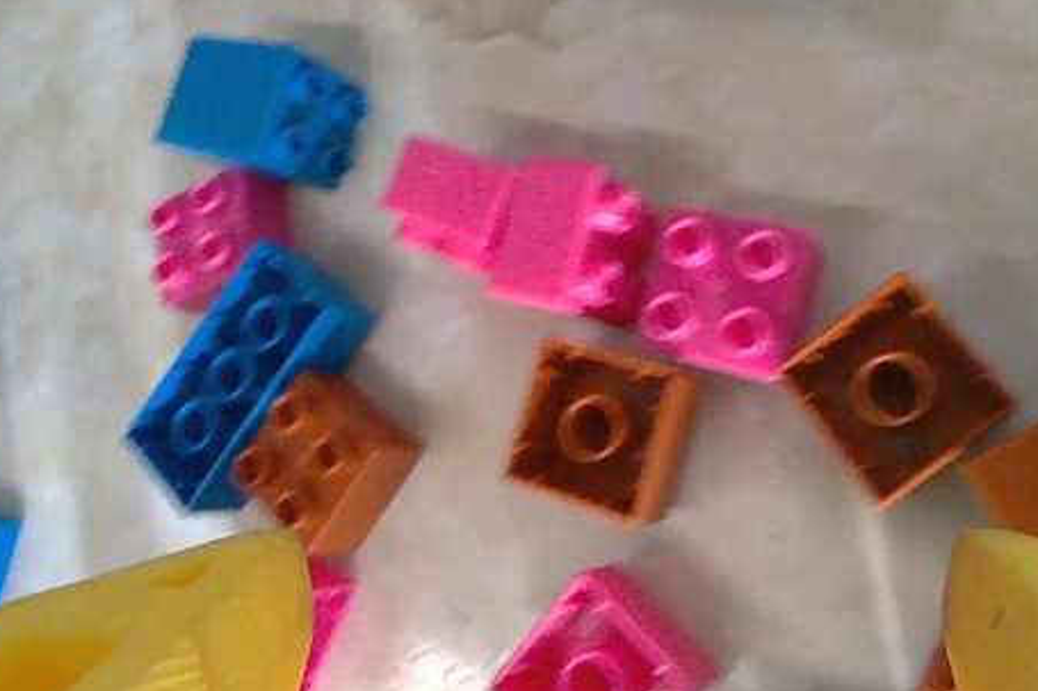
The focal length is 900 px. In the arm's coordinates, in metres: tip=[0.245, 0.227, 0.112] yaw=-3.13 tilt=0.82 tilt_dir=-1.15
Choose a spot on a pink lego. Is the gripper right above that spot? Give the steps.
Pink lego: at (605, 678)
Spot straight below the gripper: (820, 540)
Gap right in the image ≈ -0.039 m
Gap up in the image ≈ -0.026 m
Image right, in the arm's axes = (cos(yaw), sin(yaw)) = (cos(-3.13), sin(-3.13)) = (-1.000, -0.012)
Image up, in the arm's axes = (-sin(yaw), cos(yaw)) = (0.012, -1.000)
Move = gap right × image right + gap up × image up = -0.039 × (-1.000, -0.012) + (-0.026) × (0.012, -1.000) = (0.039, 0.026) m
New position = tip + move = (0.245, 0.227) + (0.039, 0.026) = (0.284, 0.253) m
Distance to move = √(0.039² + 0.026²) = 0.047 m
Lined up (within 0.02 m)? 0.047 ≥ 0.02, so no
